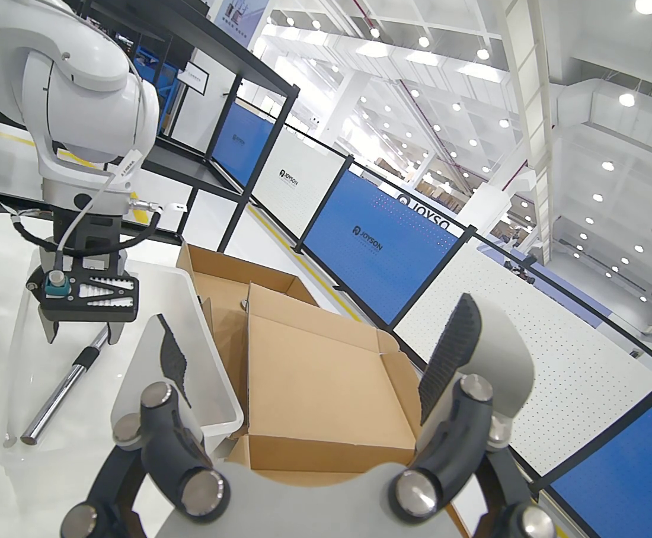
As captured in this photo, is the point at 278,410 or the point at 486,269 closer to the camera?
the point at 278,410

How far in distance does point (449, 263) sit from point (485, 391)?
2.35 metres

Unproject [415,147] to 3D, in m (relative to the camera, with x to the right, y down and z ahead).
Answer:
(1.846, -2.516, 6.068)

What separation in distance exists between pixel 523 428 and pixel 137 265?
2202 mm

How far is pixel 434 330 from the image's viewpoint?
7.250 feet

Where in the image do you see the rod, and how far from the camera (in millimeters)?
[56, 396], 281 millimeters

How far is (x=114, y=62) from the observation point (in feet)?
0.77

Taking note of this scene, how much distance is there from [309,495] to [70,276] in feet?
0.91

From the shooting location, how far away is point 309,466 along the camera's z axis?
0.36 m

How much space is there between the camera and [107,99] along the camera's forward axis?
0.24 m

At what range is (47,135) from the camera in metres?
0.24

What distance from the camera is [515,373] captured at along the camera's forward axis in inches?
2.99

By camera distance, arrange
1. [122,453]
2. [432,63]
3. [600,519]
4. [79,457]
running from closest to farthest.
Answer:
[122,453] → [79,457] → [600,519] → [432,63]

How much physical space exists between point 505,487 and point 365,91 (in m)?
6.87

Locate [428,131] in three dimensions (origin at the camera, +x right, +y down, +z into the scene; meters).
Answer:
(2.030, -2.732, 5.793)

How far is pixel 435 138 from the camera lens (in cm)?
584.1

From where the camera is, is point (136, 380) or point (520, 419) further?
point (520, 419)

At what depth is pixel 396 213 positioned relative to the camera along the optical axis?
2647mm
